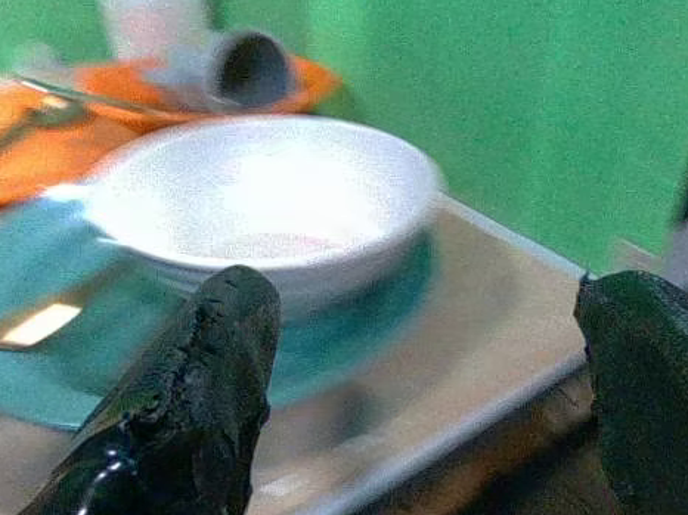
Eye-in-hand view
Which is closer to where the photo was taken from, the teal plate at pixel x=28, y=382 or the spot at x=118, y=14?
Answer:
the teal plate at pixel x=28, y=382
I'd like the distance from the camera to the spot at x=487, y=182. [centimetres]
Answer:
roughly 36.3cm
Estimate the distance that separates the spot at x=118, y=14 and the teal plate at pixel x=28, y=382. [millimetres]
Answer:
roughly 459mm
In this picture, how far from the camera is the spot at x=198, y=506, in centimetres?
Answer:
roughly 6.9cm
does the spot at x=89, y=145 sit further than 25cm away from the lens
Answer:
yes
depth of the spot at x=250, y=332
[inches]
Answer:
roughly 3.5in
